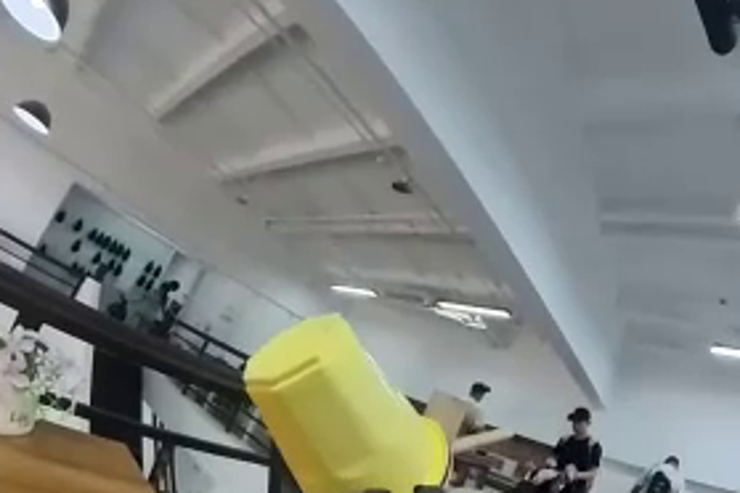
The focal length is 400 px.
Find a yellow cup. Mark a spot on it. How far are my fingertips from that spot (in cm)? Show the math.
Where the fingertips would meet: pixel (422, 468), depth ≈ 11.0 cm
Yellow cup: pixel (348, 436), depth ≈ 14.3 cm
Ahead = object depth - fingertip depth = 14.3 - 11.0 = 3.3 cm
Right of the fingertips ≈ -2.5 cm
Down from the fingertips ≈ 0.3 cm
Straight-line distance = √(ahead² + right² + down²) = √(3.3² + (-2.5)² + 0.3²) = 4.2 cm
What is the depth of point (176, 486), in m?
4.27
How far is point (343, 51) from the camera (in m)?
1.36
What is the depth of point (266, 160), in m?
5.43
